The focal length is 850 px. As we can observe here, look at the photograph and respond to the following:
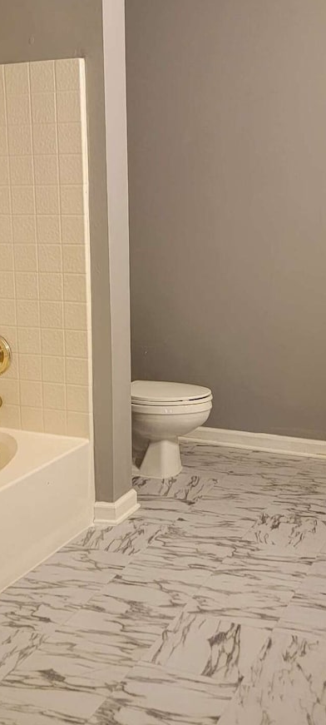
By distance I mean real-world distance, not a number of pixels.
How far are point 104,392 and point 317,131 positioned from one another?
146 centimetres

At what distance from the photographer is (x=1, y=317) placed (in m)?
2.98

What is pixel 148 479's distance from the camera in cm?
341

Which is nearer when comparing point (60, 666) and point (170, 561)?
point (60, 666)

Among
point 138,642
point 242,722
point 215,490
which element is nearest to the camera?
point 242,722

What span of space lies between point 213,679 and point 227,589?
473 mm

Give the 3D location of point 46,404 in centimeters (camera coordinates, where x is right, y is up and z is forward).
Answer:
(-40, -15, 294)

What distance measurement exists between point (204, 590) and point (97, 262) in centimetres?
109

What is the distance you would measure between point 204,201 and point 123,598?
6.33 feet

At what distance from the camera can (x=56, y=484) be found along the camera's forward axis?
2704 millimetres

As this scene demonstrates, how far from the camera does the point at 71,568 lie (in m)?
2.58

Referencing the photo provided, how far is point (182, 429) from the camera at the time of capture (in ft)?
11.0

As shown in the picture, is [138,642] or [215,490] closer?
[138,642]

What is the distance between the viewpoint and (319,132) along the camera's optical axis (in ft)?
11.3

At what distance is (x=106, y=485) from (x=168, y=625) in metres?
0.77

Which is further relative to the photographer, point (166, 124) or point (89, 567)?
point (166, 124)

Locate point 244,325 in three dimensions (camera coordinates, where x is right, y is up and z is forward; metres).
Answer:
(0.36, 0.16, 3.74)

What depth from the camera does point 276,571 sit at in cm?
257

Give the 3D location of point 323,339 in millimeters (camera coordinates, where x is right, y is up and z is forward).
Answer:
(673, 98, 3577)

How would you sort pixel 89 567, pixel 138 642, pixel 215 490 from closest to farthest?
pixel 138 642
pixel 89 567
pixel 215 490

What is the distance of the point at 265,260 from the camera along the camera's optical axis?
143 inches

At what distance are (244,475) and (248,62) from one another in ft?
5.61

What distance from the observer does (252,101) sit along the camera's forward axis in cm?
356
